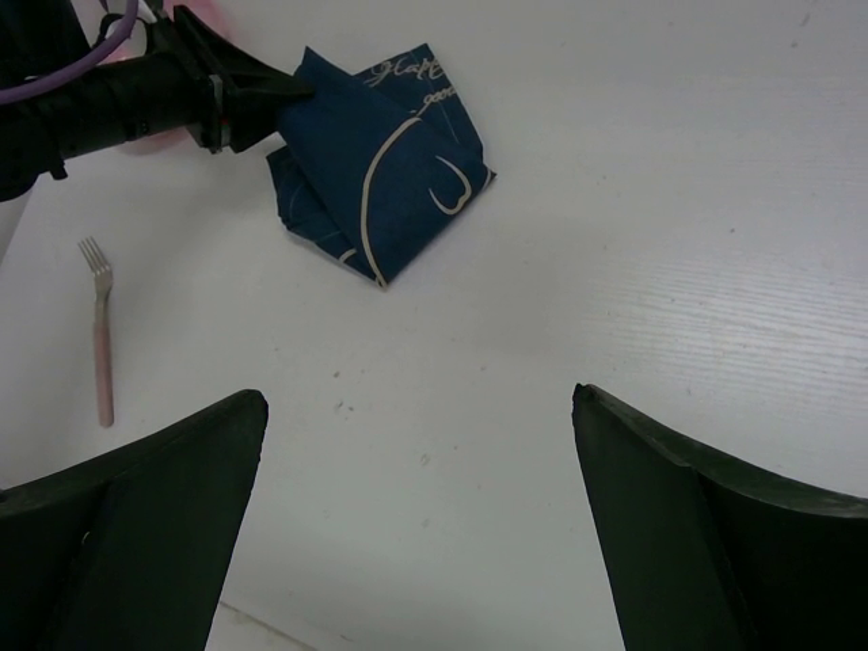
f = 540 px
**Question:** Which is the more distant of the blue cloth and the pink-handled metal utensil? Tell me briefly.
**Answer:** The farther one is the pink-handled metal utensil.

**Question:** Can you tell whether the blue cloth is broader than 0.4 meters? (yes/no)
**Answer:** no

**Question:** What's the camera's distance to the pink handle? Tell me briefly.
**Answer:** 0.570 meters from the camera.

